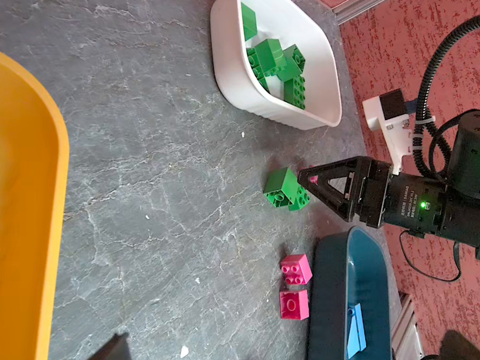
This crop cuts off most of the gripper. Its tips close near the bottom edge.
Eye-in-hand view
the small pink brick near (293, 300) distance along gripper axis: 23.2 centimeters.
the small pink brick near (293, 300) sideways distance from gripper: Right 1.4 centimeters.
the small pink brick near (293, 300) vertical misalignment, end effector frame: Down 23.4 centimeters.
